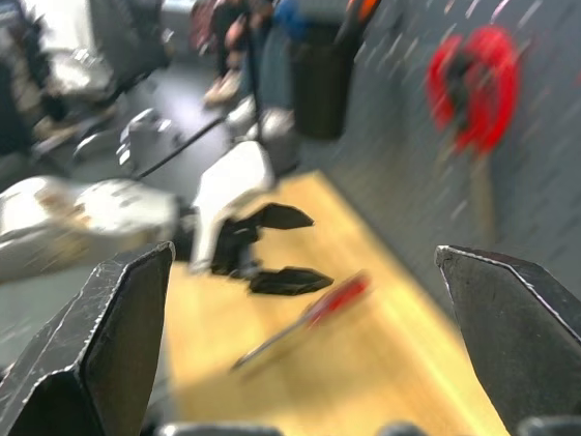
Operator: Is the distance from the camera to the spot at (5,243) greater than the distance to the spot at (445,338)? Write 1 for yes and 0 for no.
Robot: 0
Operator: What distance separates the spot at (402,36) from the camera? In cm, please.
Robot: 37.4 cm
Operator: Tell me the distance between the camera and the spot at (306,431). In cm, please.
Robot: 35.6 cm
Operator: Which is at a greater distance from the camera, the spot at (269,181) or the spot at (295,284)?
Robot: The spot at (295,284)
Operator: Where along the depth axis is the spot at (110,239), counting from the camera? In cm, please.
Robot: 31.9 cm
